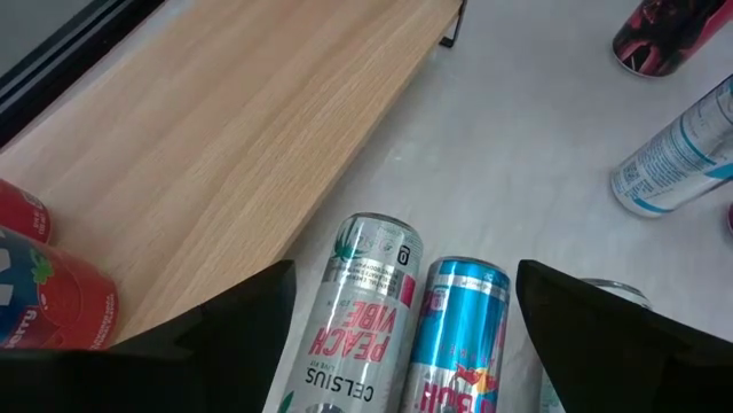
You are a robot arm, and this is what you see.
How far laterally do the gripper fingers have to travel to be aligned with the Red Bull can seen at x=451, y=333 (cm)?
Right: 3.5 cm.
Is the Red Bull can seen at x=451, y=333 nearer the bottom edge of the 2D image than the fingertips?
Yes.
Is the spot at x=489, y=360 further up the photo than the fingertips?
No.
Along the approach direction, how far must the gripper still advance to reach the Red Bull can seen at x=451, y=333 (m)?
0.072 m.
